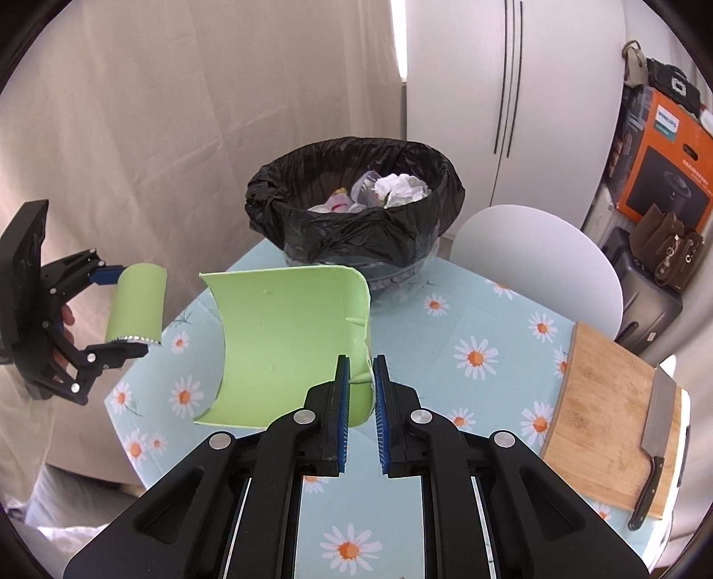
(1) Which one is farther, camera-wise: point 306,265 or the curved green shard at 290,343?
Solution: point 306,265
(2) I need to know which is nearer the camera, point 457,422 or the white chair at 539,263.
Solution: point 457,422
(3) From this vantage point, how far off is point 340,226? Give it in centimeters.
Solution: approximately 25.0 centimetres
(4) Does the camera see point 297,336 at a greater distance than point 411,116? True or false?
Solution: false
(5) Could you estimate how far point 457,274 is from the camera? Give it in centimeters.
Solution: approximately 43.2 centimetres
(6) What's the camera's distance to point 522,271? Give it in centimeters.
Solution: approximately 46.3 centimetres
(7) how far apart point 522,271 and the white chair at 539,263
Give it in centimeters.
Solution: approximately 4.0 centimetres
